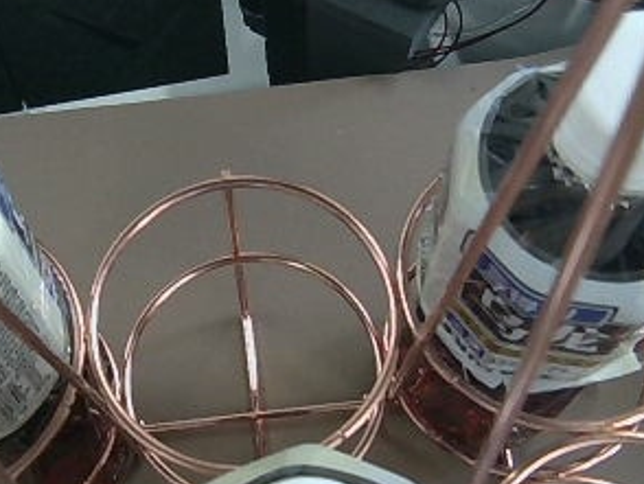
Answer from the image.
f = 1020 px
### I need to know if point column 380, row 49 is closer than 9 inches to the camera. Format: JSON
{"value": false}

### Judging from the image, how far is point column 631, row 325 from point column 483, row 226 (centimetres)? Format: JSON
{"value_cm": 5.5}

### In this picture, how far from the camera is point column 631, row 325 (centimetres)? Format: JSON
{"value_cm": 26.0}

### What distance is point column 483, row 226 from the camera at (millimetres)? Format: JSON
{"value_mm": 231}

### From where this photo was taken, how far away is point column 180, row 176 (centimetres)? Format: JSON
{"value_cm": 44.0}

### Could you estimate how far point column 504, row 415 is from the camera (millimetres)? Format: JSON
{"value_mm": 253}

